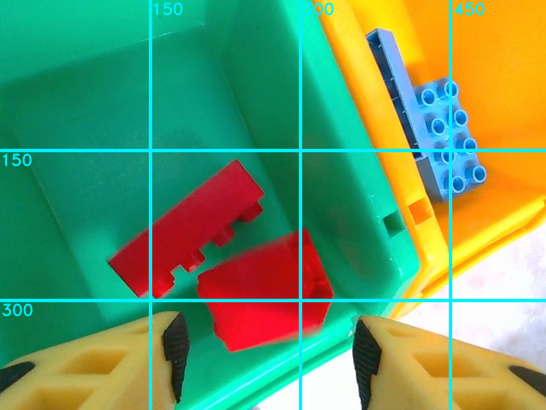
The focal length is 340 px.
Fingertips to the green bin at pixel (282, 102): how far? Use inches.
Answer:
3.1 inches.
